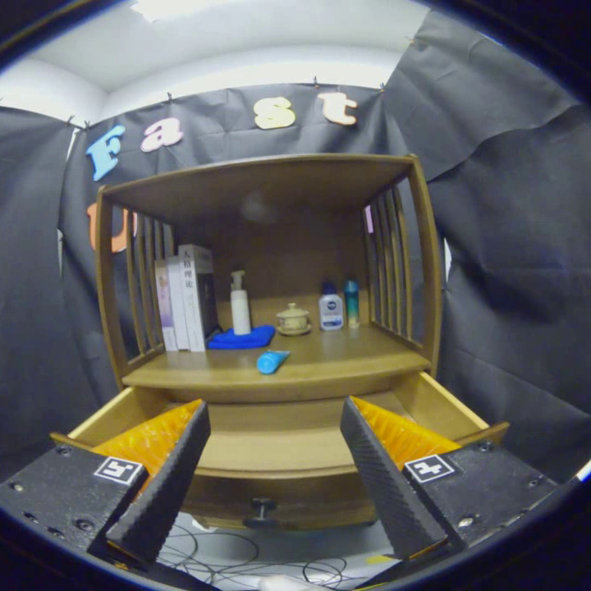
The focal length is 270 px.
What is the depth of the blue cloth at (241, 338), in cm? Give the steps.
Real span ≈ 15.0 cm
Endpoints: (209, 343), (273, 335)
Apparent span = sqrt((273 - 209)^2 + (343 - 335)^2) = 64 px
Depth = focal length * real span / apparent span = 270 * 15.0 / 64 = 63.3 cm
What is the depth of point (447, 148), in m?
0.685
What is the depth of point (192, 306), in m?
0.550
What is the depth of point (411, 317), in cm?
44.6
